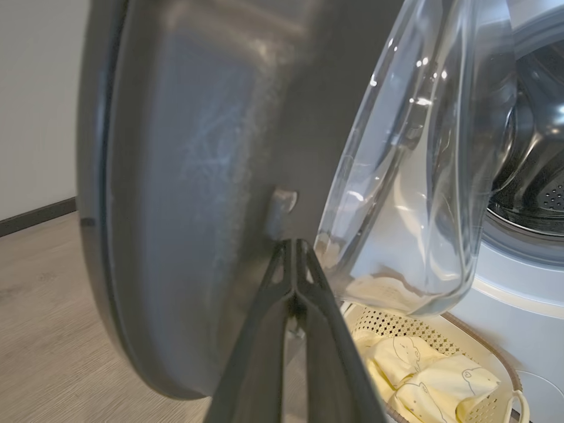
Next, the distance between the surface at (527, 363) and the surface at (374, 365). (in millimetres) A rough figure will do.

286 mm

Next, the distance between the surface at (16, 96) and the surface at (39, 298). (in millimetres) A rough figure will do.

448 mm

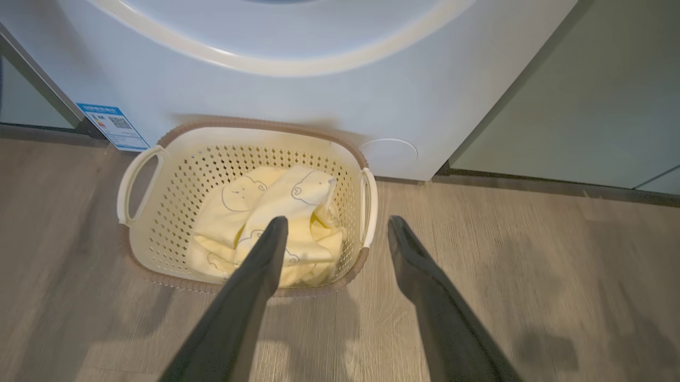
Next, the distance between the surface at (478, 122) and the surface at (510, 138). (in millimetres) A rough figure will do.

69 mm

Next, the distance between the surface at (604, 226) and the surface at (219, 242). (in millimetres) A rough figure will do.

787 mm

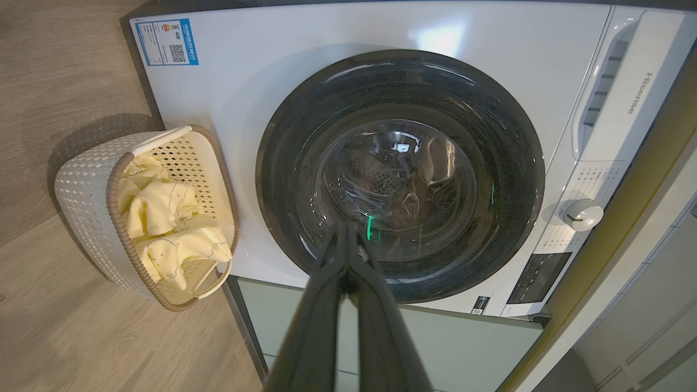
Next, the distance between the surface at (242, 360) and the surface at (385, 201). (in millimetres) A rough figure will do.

874 mm

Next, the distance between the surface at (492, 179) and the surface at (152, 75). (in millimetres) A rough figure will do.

621 mm

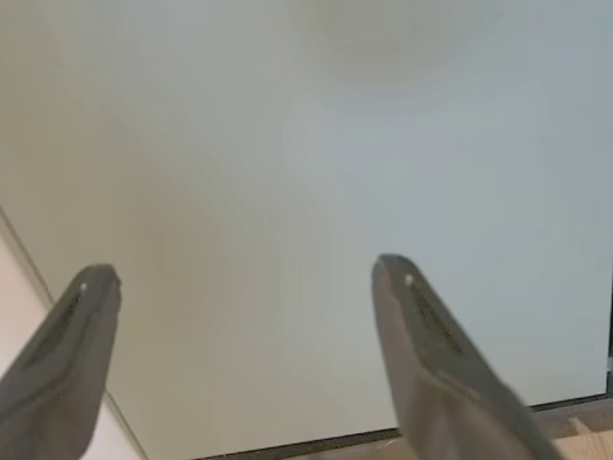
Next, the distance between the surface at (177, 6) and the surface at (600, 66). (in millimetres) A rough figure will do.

257 mm

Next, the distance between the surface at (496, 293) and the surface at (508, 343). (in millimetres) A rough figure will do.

57 mm

